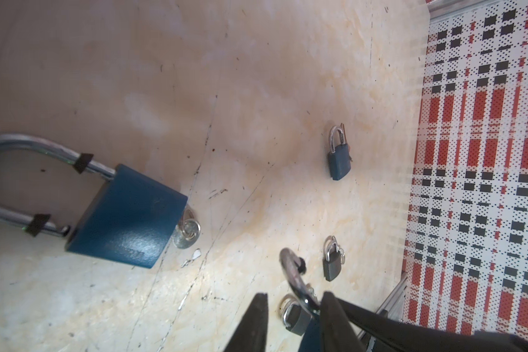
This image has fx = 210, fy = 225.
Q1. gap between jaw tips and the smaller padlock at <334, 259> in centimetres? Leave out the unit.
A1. 21.2

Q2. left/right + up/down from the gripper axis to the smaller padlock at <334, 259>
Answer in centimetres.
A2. right: 5.9, down: 13.0

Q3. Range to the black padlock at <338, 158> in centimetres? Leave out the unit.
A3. 26.9

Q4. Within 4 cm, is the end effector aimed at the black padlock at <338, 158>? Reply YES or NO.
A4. NO

